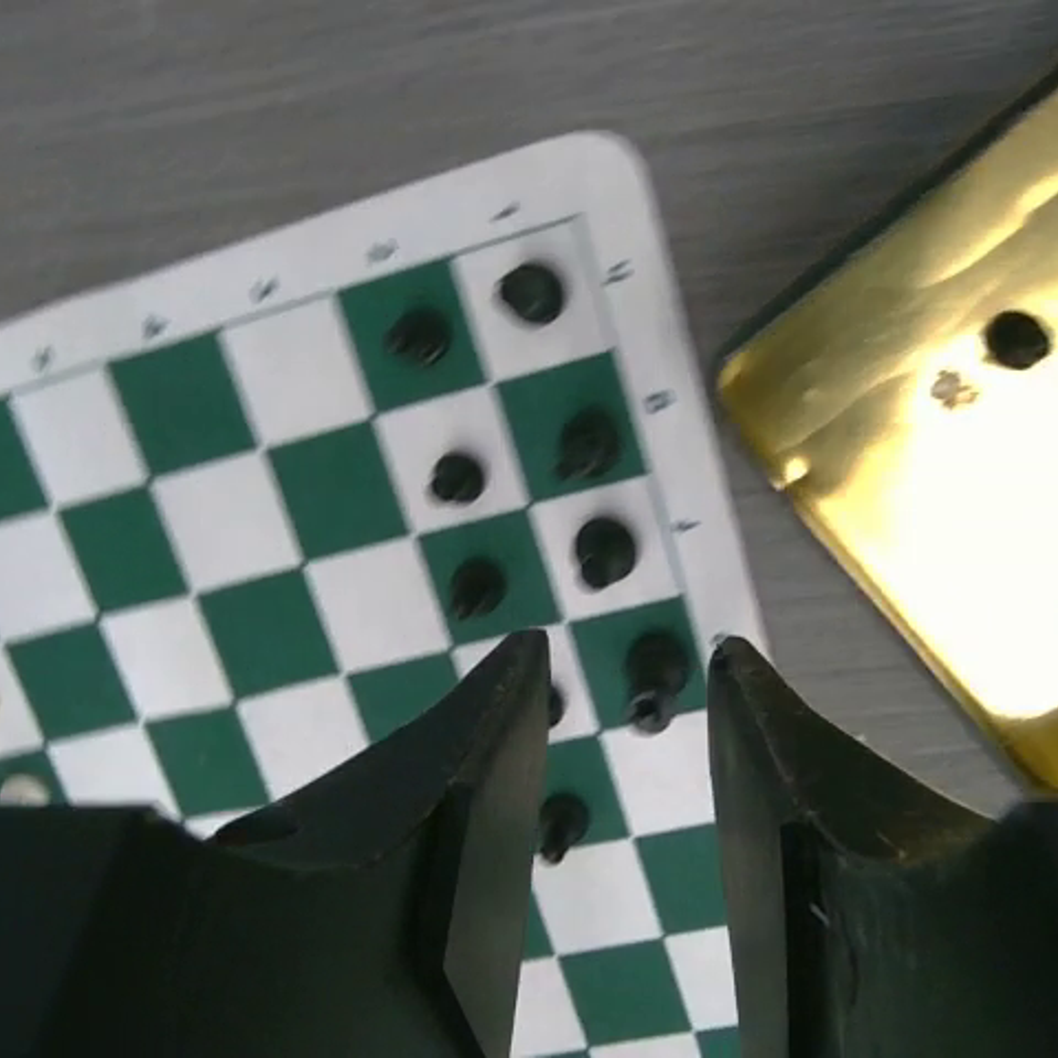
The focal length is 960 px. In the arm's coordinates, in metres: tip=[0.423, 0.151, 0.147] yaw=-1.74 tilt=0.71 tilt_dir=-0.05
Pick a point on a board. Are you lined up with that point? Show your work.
Board: pixel (155, 452)
Spot straight below the gripper: (675, 523)
Offset right in the picture ≈ -0.159 m
Offset up in the picture ≈ 0.021 m
Picture right, in the arm's axes = (cos(yaw), sin(yaw)) = (cos(-1.74), sin(-1.74)) = (-0.168, -0.986)
Picture up, in the arm's axes = (-sin(yaw), cos(yaw)) = (0.986, -0.168)
Move = offset right × picture right + offset up × picture up = -0.159 × (-0.168, -0.986) + 0.021 × (0.986, -0.168) = (0.047, 0.153) m
New position = tip + move = (0.423, 0.151) + (0.047, 0.153) = (0.470, 0.304) m
Distance to move = √(0.047² + 0.153²) = 0.160 m
Lined up (within 0.02 m)? 0.160 ≥ 0.02, so no
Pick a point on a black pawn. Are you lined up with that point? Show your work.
Black pawn: pixel (602, 541)
Spot straight below the gripper: (675, 523)
Offset right in the picture ≈ -0.022 m
Offset up in the picture ≈ -0.005 m
Picture right, in the arm's axes = (cos(yaw), sin(yaw)) = (cos(-1.74), sin(-1.74)) = (-0.168, -0.986)
Picture up, in the arm's axes = (-sin(yaw), cos(yaw)) = (0.986, -0.168)
Move = offset right × picture right + offset up × picture up = -0.022 × (-0.168, -0.986) + (-0.005) × (0.986, -0.168) = (-0.001, 0.023) m
New position = tip + move = (0.423, 0.151) + (-0.001, 0.023) = (0.422, 0.174) m
Distance to move = √((-0.001)² + 0.023²) = 0.023 m
Lined up (within 0.02 m)? 0.023 ≥ 0.02, so no
